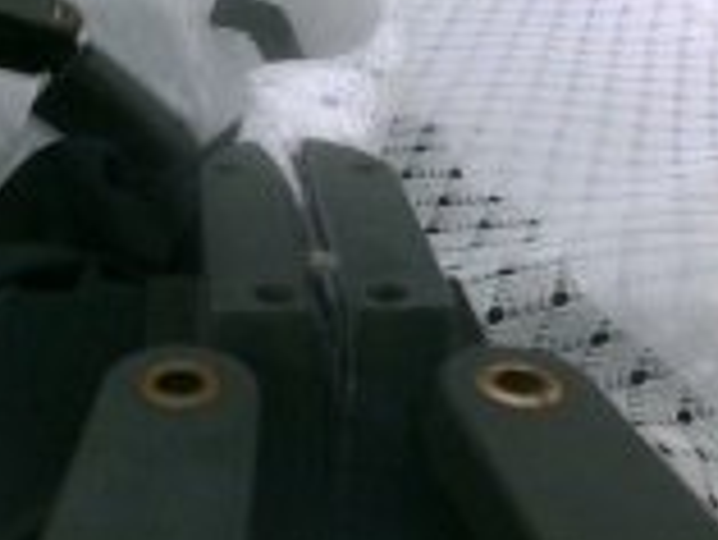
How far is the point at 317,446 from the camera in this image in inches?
3.32

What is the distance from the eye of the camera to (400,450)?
8.4cm

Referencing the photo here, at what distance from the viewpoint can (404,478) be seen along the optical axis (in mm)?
85

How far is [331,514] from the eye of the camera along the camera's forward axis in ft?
0.28

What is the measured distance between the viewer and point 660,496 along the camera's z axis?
6.5 centimetres

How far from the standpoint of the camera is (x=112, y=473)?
63 millimetres

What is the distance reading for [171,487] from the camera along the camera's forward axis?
62 mm

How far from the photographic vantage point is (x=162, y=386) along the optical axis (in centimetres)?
7.2

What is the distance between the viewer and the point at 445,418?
73 mm
